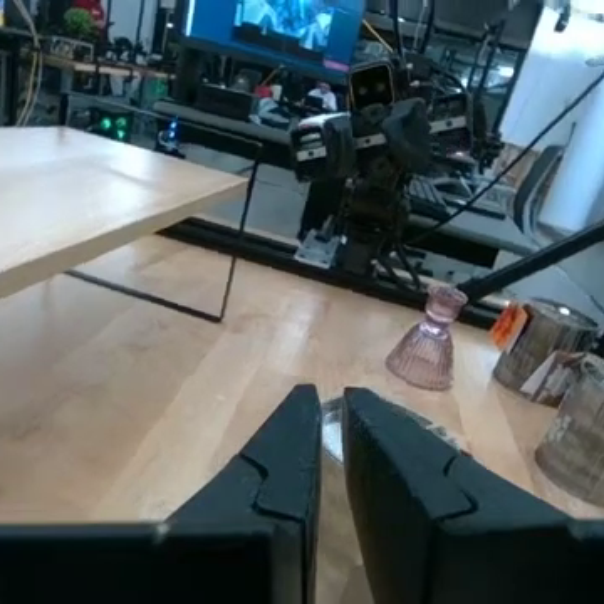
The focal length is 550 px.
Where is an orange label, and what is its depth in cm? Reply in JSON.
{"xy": [509, 326], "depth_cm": 57.7}
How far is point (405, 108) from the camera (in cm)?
52.3
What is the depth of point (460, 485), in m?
0.065
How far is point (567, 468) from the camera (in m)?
0.424
